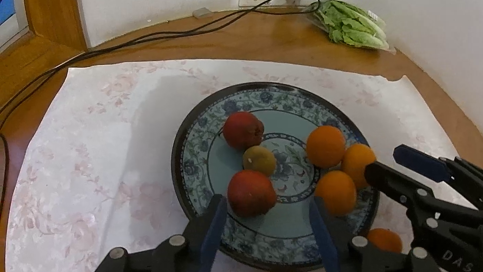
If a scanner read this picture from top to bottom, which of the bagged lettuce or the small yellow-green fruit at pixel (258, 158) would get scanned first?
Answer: the bagged lettuce
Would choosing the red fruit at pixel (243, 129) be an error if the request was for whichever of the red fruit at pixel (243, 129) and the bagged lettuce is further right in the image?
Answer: yes
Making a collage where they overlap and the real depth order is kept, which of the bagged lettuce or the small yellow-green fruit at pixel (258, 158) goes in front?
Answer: the small yellow-green fruit
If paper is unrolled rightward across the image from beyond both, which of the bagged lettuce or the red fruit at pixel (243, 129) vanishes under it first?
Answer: the red fruit
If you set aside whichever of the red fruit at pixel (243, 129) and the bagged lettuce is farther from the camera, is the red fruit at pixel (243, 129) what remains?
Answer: yes
